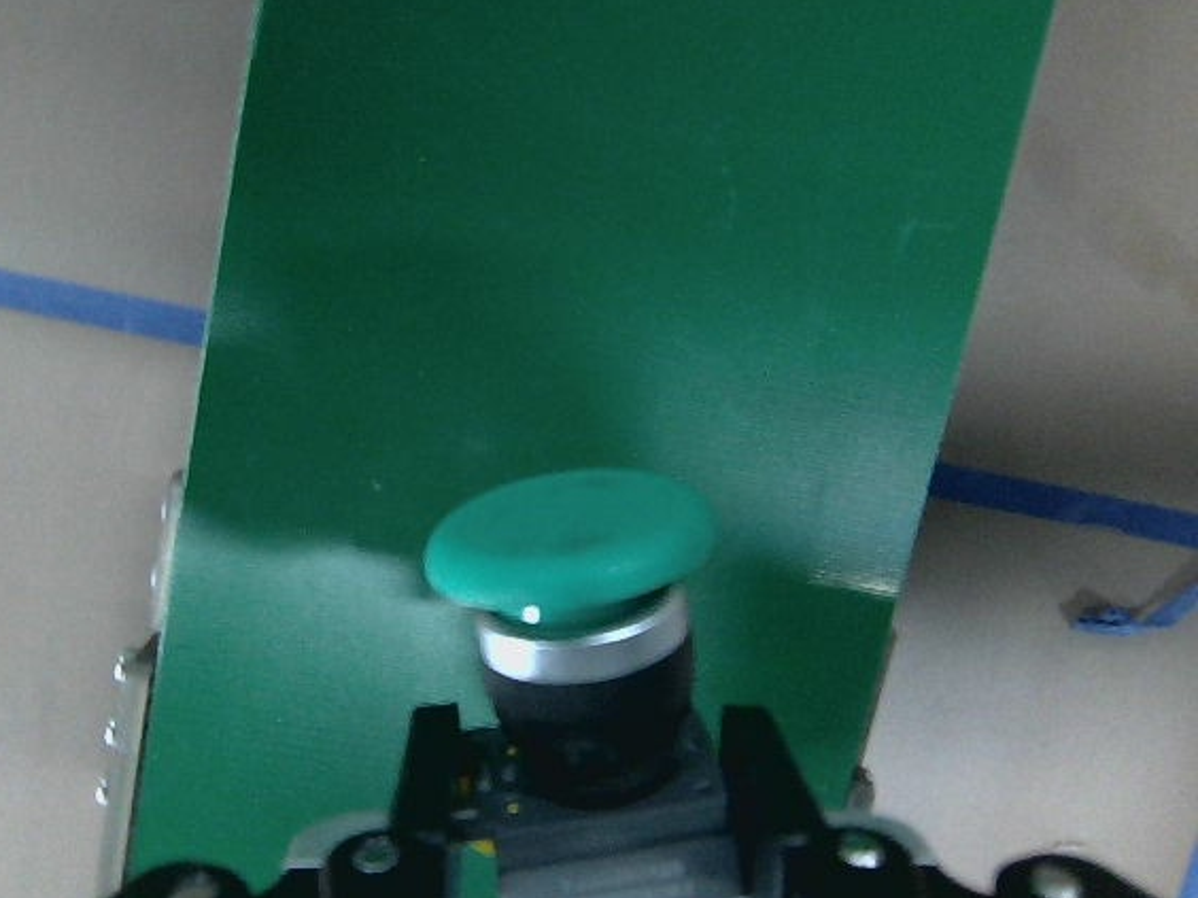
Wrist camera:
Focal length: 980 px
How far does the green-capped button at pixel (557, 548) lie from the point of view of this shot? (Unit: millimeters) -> 144
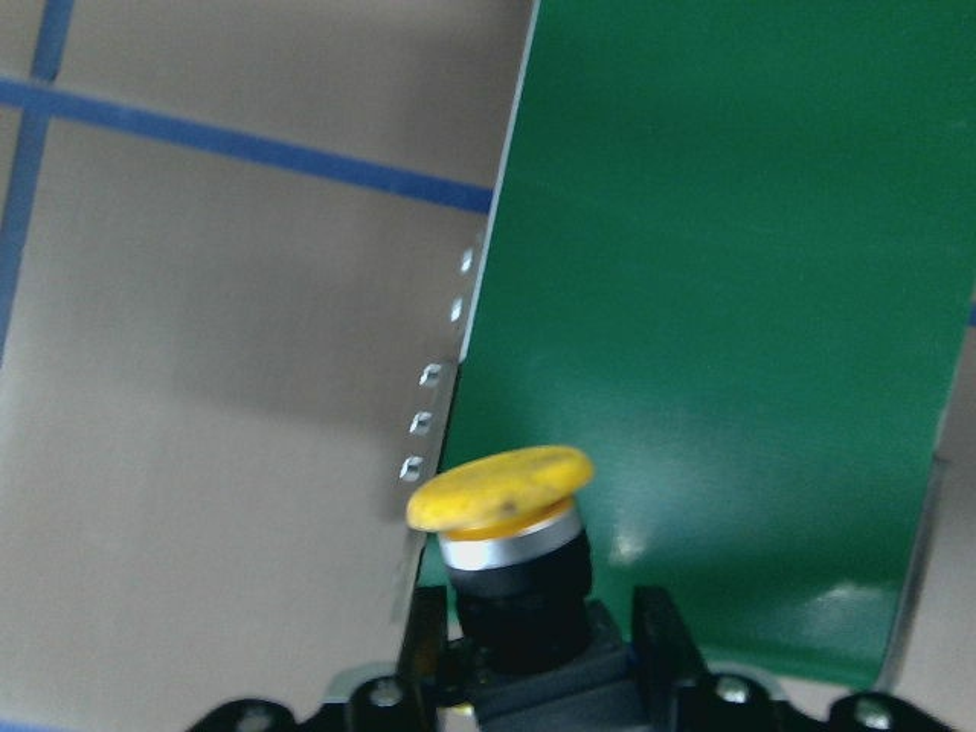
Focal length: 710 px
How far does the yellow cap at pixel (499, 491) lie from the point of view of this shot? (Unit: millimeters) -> 139
